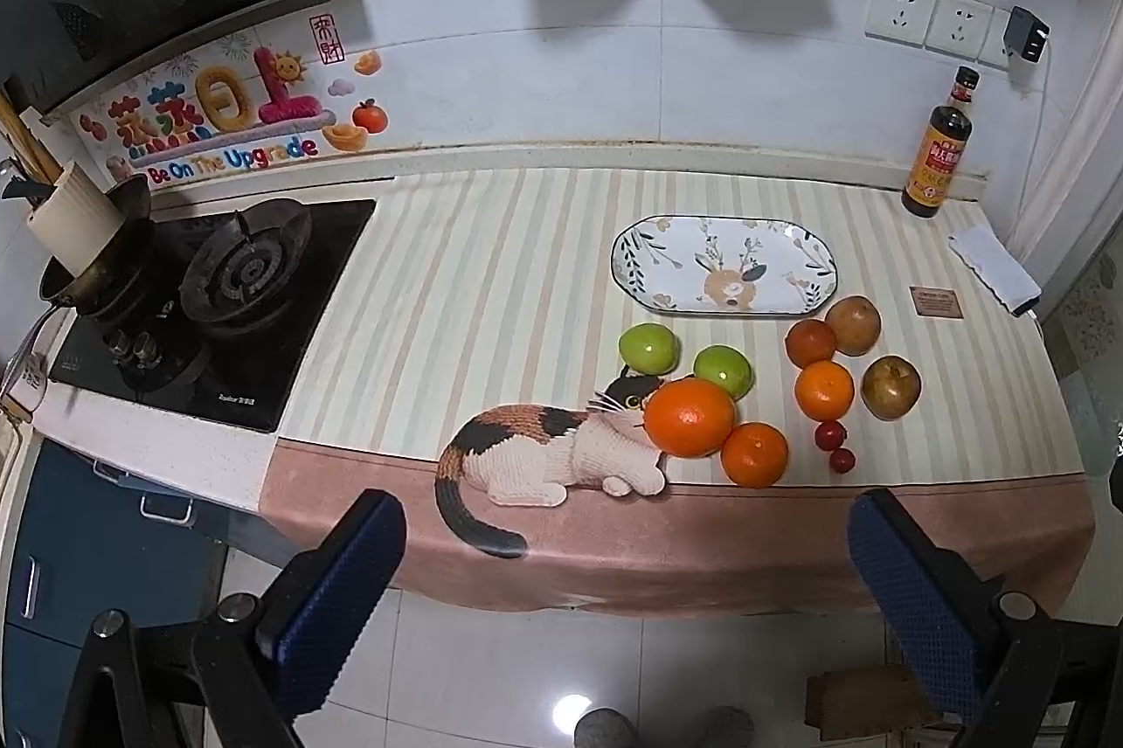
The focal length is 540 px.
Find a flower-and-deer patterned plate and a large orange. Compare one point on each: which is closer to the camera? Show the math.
Flower-and-deer patterned plate: pixel (682, 264), depth: about 65.3 cm
Large orange: pixel (822, 386), depth: about 50.9 cm
Compare the depths: 50.9 < 65.3
Closer: large orange
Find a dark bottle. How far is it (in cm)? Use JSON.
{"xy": [949, 126], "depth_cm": 59.0}
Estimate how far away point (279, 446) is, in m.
0.52
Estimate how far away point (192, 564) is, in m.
0.93
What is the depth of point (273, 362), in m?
0.58
